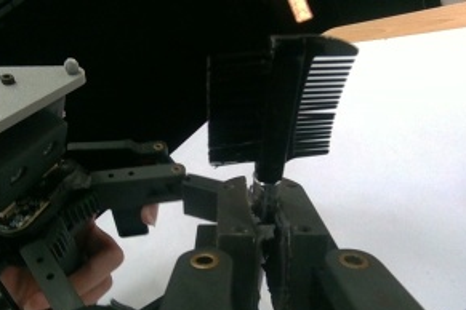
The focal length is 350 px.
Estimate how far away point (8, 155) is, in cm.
14.5
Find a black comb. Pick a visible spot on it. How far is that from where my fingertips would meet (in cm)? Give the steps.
Where the fingertips would meet: at (252, 211), depth ≈ 11.2 cm
Black comb: at (276, 85), depth ≈ 7.4 cm
Ahead = object depth - fingertip depth = 7.4 - 11.2 = -3.8 cm
Right of the fingertips ≈ 0.2 cm
Down from the fingertips ≈ -2.9 cm
Distance = √(ahead² + right² + down²) = √((-3.8)² + 0.2² + (-2.9)²) = 4.8 cm
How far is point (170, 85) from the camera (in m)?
1.202
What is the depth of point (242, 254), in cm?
7.9
